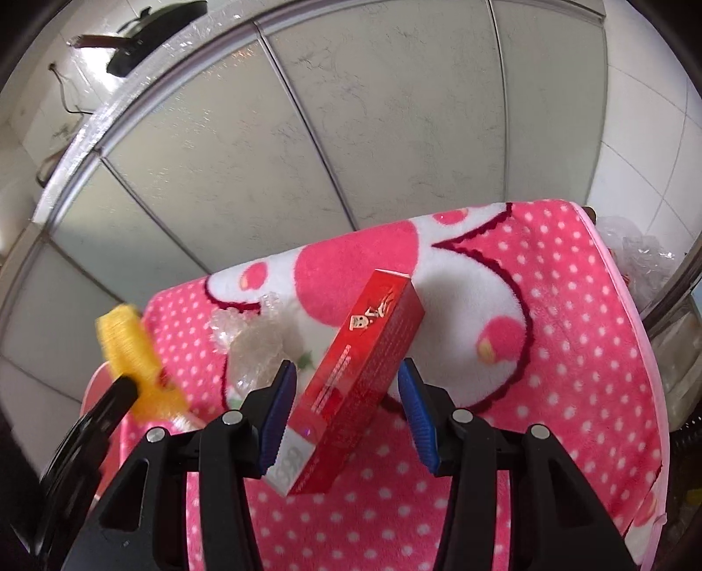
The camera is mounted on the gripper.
- distance camera to point (342, 71): 0.331 m.
- closer one (the blanket at (570, 351), point (273, 95)): The blanket at (570, 351).
- camera depth of point (192, 500): 0.151 m.
- depth order the red carton box at (360, 377) vs point (455, 249) - farther: Point (455, 249).
- viewer distance to point (497, 99): 0.375 m.
